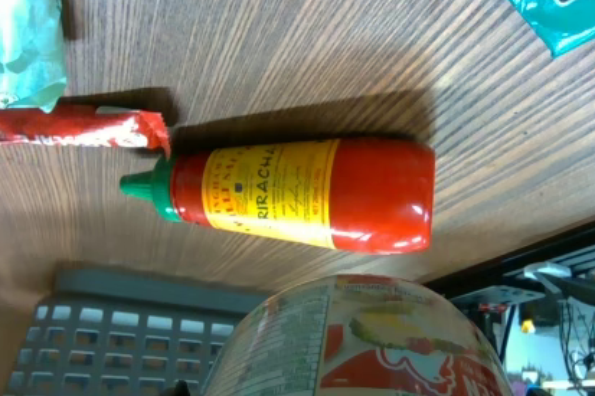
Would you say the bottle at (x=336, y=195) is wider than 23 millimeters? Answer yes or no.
Yes.

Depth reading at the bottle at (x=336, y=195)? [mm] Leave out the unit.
228

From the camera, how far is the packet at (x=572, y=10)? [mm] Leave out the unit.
161

